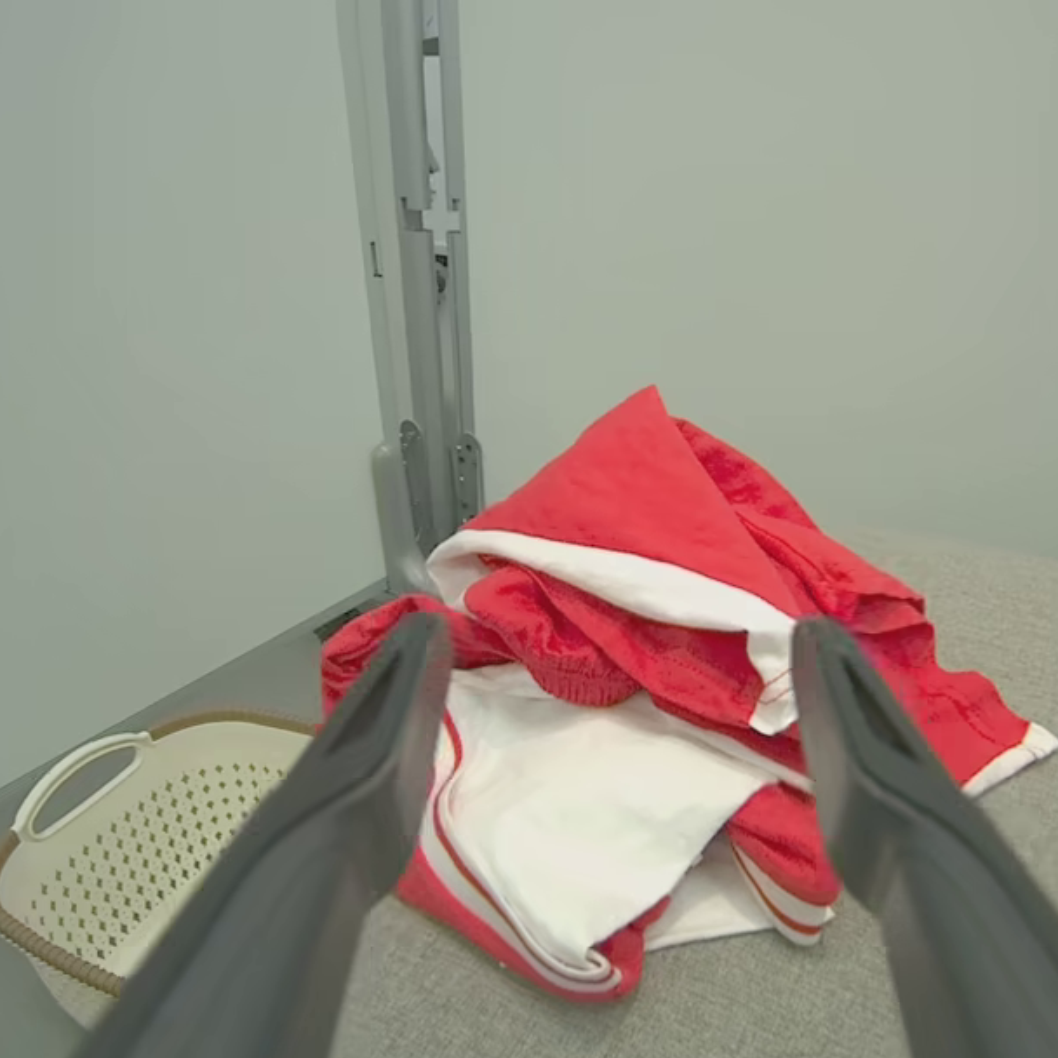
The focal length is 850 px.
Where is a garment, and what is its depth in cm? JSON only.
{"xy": [620, 820], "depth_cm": 26.2}
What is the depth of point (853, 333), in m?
0.786
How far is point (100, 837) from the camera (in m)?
0.650
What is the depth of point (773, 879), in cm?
25.1
